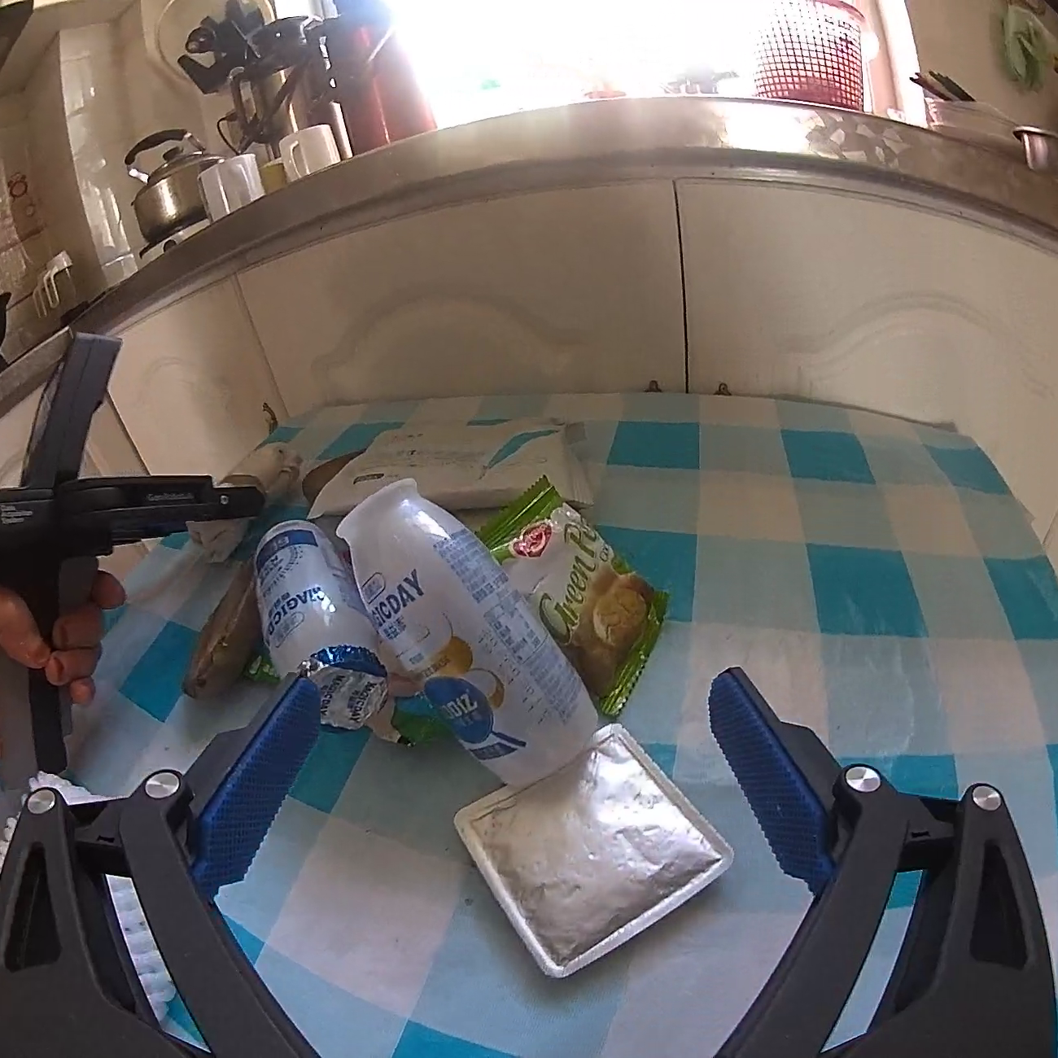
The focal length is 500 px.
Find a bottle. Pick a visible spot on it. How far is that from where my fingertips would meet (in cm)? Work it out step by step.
Where the fingertips would meet: at (523, 677), depth ≈ 12.9 cm
Bottle: at (445, 608), depth ≈ 13.0 cm
Forward = object depth - fingertip depth = 13.0 - 12.9 = 0.1 cm
Right of the fingertips ≈ -2.0 cm
Down from the fingertips ≈ -1.8 cm
Straight-line distance = sqrt(forward^2 + right^2 + down^2) = sqrt(0.1^2 + (-2.0)^2 + (-1.8)^2) = 2.7 cm
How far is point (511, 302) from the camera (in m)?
0.345
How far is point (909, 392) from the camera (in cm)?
27.9
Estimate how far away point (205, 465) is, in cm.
60.5
